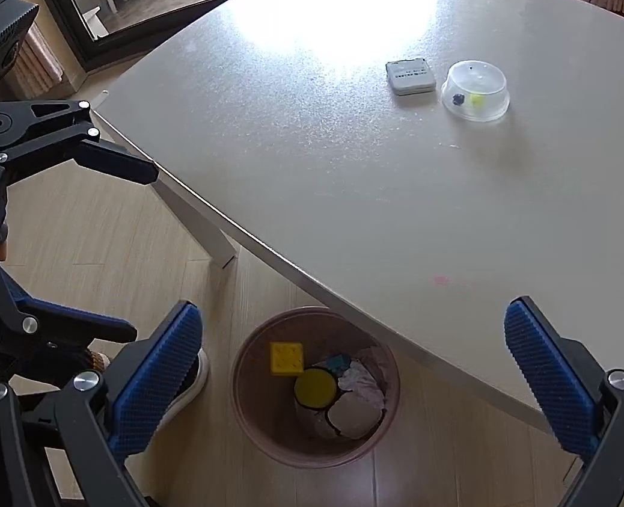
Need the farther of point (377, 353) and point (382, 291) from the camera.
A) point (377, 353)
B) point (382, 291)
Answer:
A) point (377, 353)
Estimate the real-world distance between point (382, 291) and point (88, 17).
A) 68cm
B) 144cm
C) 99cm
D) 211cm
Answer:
D) 211cm
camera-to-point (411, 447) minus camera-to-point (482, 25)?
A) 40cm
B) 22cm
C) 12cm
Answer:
B) 22cm
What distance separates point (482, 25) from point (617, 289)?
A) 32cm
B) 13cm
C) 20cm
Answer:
A) 32cm
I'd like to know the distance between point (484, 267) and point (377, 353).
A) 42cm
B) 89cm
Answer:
A) 42cm
